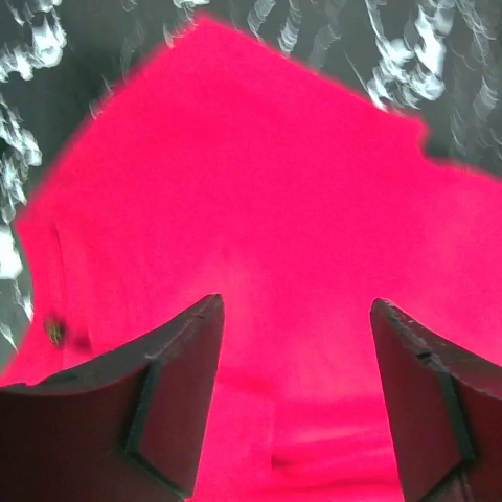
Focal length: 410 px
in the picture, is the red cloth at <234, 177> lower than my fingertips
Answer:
No
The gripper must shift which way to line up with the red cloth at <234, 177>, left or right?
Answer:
Left
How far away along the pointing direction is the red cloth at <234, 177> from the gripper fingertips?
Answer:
16.6 centimeters
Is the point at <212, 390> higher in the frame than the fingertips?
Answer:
No
